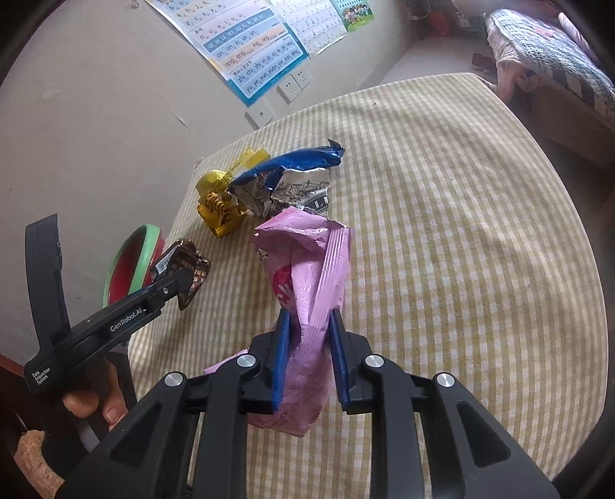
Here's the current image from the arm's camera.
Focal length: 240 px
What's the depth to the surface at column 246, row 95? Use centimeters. Depth: 62.8 cm.
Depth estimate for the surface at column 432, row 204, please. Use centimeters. Roughly 16.8 cm.
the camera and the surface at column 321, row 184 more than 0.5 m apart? no
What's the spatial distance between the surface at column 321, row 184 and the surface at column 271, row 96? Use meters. Roughly 0.721 m.
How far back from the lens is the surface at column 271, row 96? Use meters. That's 0.696 m.
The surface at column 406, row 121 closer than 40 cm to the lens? yes
